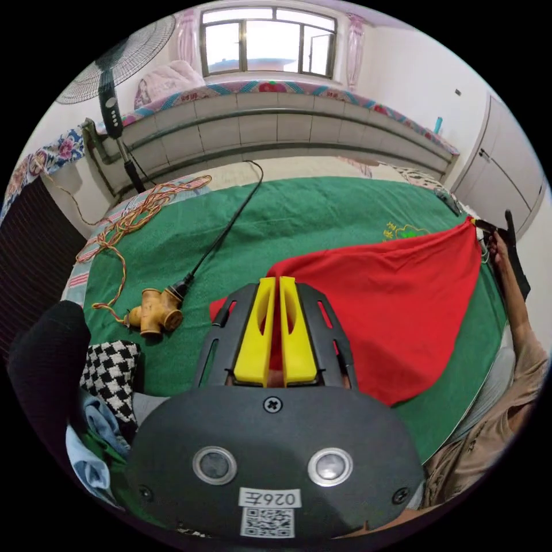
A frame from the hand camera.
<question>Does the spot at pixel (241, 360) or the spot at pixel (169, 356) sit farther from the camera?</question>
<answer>spot at pixel (169, 356)</answer>
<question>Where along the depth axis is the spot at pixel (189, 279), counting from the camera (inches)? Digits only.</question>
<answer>9.5</answer>
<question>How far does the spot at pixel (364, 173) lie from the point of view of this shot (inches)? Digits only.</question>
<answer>18.5</answer>
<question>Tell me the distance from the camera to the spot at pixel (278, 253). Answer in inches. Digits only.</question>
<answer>11.2</answer>
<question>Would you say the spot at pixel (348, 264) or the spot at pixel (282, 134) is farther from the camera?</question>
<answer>spot at pixel (282, 134)</answer>
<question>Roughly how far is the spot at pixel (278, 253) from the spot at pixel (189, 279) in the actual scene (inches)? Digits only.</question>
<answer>6.2</answer>
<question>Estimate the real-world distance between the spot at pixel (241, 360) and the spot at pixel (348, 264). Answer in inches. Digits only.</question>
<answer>9.4</answer>
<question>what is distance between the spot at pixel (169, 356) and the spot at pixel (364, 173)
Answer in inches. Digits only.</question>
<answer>29.6</answer>
